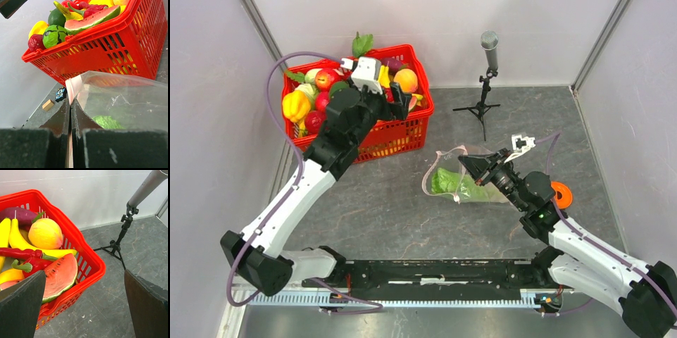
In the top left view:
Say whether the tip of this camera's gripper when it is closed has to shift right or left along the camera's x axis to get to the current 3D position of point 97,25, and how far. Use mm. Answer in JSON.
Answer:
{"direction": "right", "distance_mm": 39}

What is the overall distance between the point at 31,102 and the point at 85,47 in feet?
1.806

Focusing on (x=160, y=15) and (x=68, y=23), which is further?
(x=160, y=15)

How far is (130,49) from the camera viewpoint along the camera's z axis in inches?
13.28

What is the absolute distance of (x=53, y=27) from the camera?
1.416 ft

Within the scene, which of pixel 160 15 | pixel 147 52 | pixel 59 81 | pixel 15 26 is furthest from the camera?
pixel 15 26

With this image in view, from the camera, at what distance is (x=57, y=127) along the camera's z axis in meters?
0.079

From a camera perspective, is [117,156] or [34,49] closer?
[117,156]

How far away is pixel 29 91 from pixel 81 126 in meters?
0.769

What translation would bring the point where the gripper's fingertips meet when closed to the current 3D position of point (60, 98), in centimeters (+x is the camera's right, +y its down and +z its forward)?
(-8.9, 4.4, 50.4)

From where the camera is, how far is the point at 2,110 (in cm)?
72.7

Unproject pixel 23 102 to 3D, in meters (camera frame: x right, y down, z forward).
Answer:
(-0.324, 0.096, 0.782)

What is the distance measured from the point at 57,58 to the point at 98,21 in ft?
0.645

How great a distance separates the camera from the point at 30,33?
56.1 cm

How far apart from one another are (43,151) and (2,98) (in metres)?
0.792

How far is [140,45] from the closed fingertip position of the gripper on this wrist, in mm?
268

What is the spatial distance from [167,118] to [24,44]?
680 millimetres

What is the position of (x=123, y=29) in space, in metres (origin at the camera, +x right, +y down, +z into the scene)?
(0.075, -0.103, 0.295)

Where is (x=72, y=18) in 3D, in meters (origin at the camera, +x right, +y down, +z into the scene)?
(-0.034, -0.196, 0.450)

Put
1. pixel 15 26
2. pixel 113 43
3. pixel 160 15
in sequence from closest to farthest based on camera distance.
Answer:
1. pixel 113 43
2. pixel 160 15
3. pixel 15 26

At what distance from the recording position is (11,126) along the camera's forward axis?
0.766 m

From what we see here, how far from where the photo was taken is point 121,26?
284mm

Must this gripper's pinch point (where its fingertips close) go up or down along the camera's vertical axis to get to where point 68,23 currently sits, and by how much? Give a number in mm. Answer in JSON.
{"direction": "up", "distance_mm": 175}

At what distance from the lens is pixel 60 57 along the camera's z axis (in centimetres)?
46.5

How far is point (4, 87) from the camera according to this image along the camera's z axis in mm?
713

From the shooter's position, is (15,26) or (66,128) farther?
(15,26)
